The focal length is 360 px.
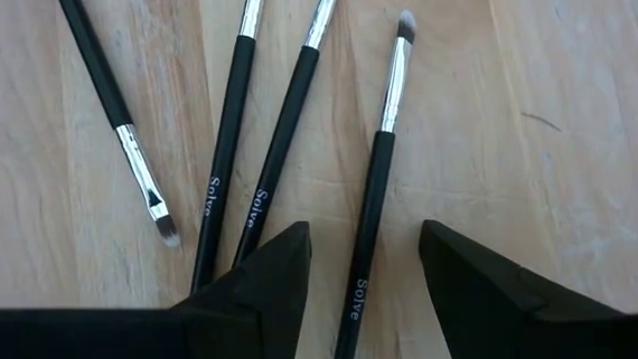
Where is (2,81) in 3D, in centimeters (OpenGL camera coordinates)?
(-10.2, 3.2, -11.8)

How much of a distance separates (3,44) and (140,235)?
0.077 meters

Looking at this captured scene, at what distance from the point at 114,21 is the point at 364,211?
0.102 m

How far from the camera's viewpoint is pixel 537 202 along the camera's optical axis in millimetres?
111

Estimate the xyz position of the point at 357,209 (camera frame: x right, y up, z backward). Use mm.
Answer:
(12, -9, -113)

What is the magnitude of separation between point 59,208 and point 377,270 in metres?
0.103

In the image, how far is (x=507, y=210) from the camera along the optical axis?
111 mm

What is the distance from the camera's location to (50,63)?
0.118 metres

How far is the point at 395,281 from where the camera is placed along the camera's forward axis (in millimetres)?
112

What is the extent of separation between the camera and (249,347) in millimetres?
55

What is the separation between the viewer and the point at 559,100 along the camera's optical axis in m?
0.112

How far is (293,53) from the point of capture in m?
0.116

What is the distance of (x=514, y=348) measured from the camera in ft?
0.198

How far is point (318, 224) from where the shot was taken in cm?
11.4

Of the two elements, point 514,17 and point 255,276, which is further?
point 514,17

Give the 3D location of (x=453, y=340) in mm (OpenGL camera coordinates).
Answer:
(31, -37, -84)

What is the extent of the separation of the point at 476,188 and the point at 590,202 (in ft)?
0.117

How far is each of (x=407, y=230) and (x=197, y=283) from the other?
0.216 ft

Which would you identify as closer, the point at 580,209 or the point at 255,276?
the point at 255,276

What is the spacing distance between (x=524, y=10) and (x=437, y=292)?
9.3cm
